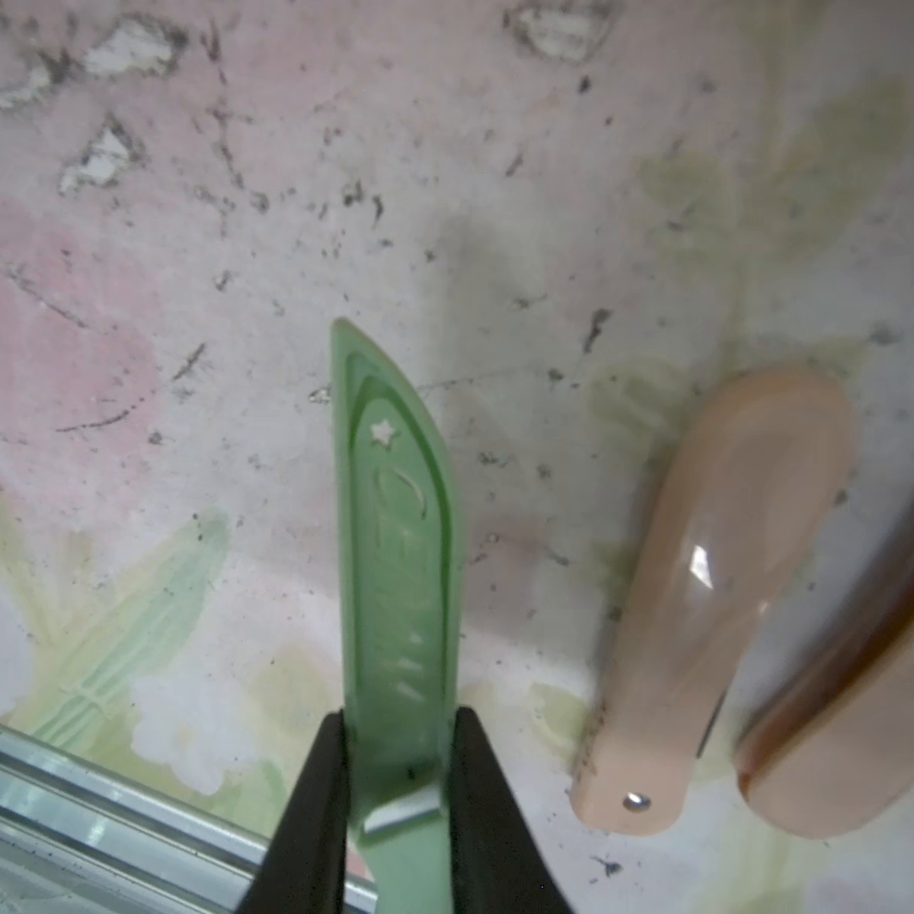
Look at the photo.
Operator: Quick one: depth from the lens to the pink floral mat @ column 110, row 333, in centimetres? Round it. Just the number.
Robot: 11
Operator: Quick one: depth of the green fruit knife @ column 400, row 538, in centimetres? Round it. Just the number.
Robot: 8
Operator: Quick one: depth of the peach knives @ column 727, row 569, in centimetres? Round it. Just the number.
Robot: 9
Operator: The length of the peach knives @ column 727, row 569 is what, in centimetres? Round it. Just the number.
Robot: 10
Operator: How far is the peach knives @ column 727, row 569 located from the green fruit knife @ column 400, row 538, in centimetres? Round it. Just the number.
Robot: 6
